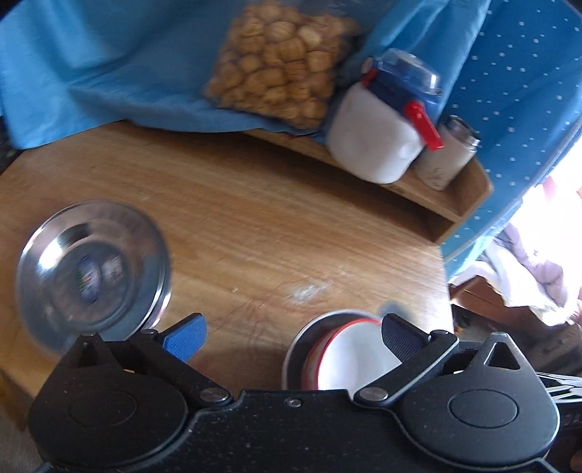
closest to cam between the spot at (437, 140) and the spot at (475, 176)? spot at (437, 140)
How far is the spot at (475, 176) from the spot at (265, 141)? Measure in mm. Digits only. 340
Is the spot at (478, 202) out past 700 mm from the camera? Answer yes or no. no
Is the spot at (207, 204) less than 100 mm away from where the picture was taken? Answer yes or no. no
